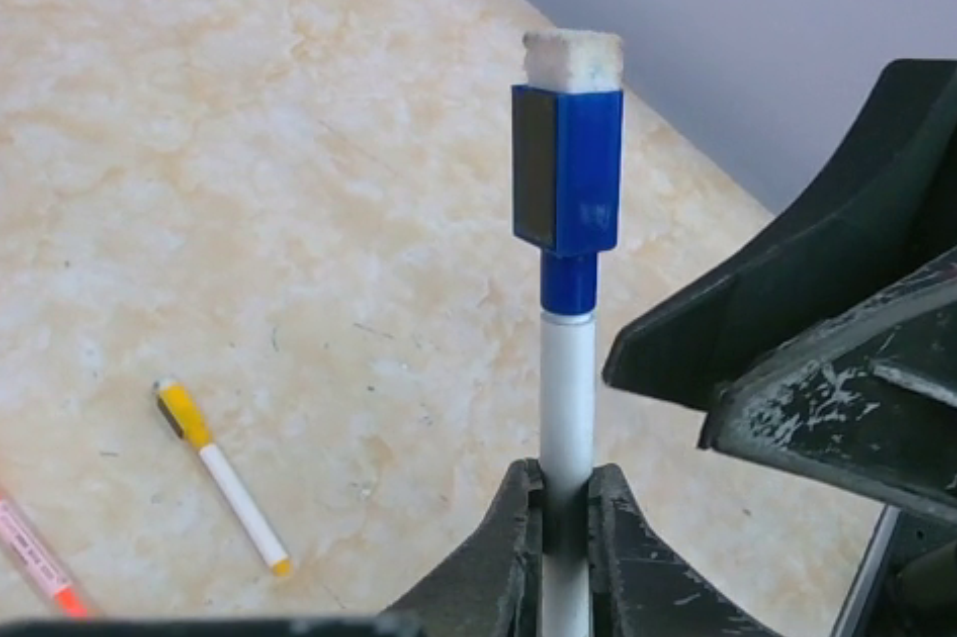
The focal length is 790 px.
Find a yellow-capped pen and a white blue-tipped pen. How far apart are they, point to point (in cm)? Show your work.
Yellow-capped pen: pixel (177, 403), depth: about 37.9 cm
White blue-tipped pen: pixel (567, 108), depth: about 10.4 cm
Difference across the image: about 19.3 cm
Depth difference = 37.9 - 10.4 = 27.5 cm
Straight-line distance = sqrt(difference across the image^2 + depth difference^2) = sqrt(19.3^2 + 27.5^2) = 33.6 cm
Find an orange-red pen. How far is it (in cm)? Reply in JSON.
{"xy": [1, 514], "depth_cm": 32.9}
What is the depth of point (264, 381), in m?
0.417
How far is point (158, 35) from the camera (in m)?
0.507
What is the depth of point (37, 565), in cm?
32.5
